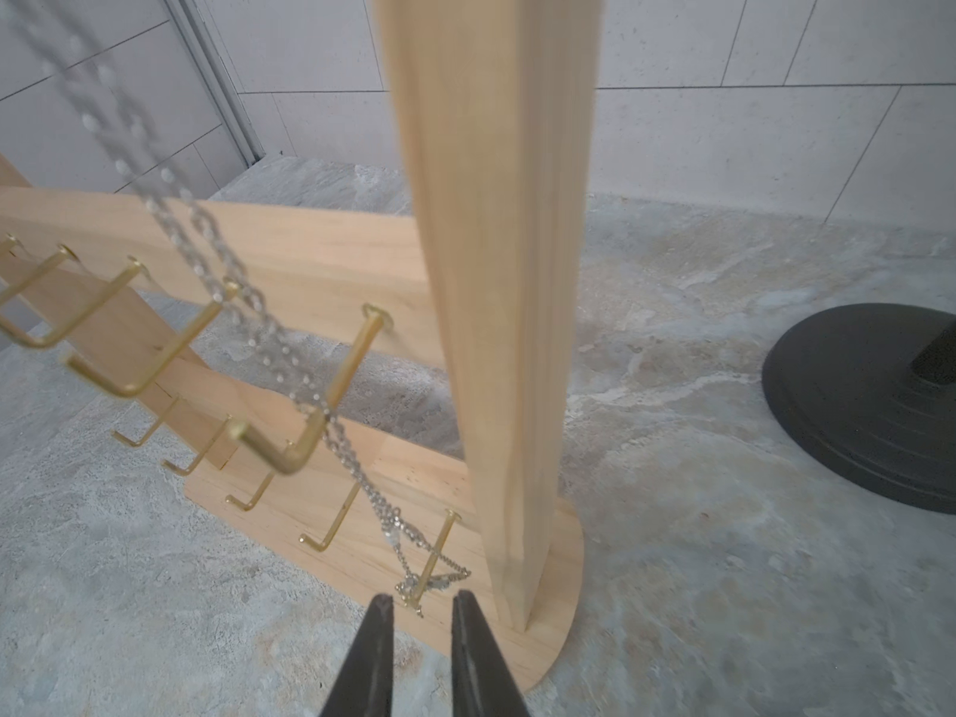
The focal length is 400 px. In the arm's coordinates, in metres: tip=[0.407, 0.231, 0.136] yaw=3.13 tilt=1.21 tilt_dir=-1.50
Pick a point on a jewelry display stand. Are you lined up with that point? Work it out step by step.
Jewelry display stand: at (490, 311)
Where the gripper would land, going straight down: (480, 688)
Offset right in the image ≈ 0.024 m
Offset up in the image ≈ 0.012 m
Image right, in the arm's axes = (cos(yaw), sin(yaw)) = (cos(3.13), sin(3.13)) = (-1.000, 0.012)
Image up, in the arm's axes = (-sin(yaw), cos(yaw)) = (-0.012, -1.000)
Move = offset right × image right + offset up × image up = 0.024 × (-1.000, 0.012) + 0.012 × (-0.012, -1.000) = (-0.024, -0.012) m
Target = tip + move = (0.407, 0.231) + (-0.024, -0.012) = (0.383, 0.219) m
Length of the move = √((-0.024)² + (-0.012)²) = 0.027 m
Lined up (within 0.02 m)? 0.027 ≥ 0.02, so no
